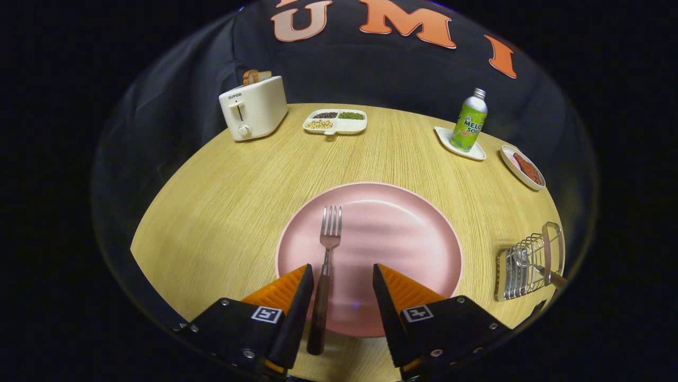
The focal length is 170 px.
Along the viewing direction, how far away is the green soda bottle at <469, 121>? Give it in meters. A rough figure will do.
About 0.27 m from the camera.

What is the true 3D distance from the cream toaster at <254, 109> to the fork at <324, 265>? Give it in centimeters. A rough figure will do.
Around 36 cm.

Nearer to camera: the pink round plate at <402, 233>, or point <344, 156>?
Going with the pink round plate at <402, 233>.

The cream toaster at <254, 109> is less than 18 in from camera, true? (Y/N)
Y

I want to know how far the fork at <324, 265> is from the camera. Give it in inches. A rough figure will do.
6 in, roughly.

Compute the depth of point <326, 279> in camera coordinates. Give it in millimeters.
Close to 146 mm.

